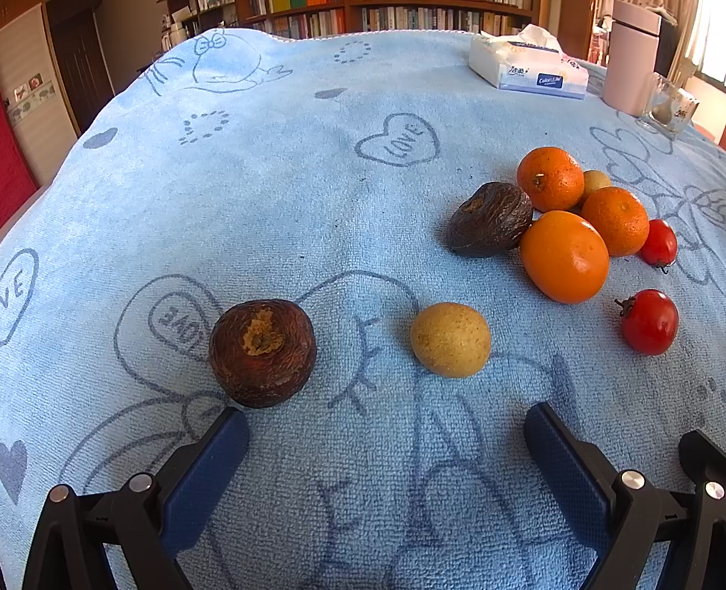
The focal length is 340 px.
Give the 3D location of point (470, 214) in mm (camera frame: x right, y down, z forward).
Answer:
(45, -35, 137)

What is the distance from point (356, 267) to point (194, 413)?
9.1 cm

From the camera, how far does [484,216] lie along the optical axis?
134 mm

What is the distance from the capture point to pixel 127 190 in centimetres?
20.1

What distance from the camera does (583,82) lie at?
0.280 meters

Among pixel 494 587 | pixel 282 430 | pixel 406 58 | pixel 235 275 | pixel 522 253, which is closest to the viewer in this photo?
pixel 494 587

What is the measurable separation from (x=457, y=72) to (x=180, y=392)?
1.342 ft

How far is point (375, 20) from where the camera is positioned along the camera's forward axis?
114.6 cm

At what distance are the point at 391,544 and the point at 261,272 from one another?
0.405 ft

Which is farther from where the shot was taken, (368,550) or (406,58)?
(406,58)

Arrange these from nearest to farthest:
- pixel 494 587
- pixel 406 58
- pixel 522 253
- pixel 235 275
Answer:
pixel 494 587
pixel 522 253
pixel 235 275
pixel 406 58

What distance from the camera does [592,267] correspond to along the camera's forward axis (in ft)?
0.373

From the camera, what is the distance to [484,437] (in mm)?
99

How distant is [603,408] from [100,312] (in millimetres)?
240

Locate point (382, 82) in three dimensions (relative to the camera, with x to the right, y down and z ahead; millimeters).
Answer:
(16, -218, 301)

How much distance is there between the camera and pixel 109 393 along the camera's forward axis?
0.115 metres

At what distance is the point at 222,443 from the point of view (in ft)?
0.287

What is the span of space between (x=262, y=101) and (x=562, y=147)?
27.9cm

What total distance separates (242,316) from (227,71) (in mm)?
380

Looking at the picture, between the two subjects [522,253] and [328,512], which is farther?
[522,253]

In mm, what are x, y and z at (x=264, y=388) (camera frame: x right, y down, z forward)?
(-31, 29, 101)

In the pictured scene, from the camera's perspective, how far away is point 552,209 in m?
0.159

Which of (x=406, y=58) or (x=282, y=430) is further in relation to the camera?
(x=406, y=58)
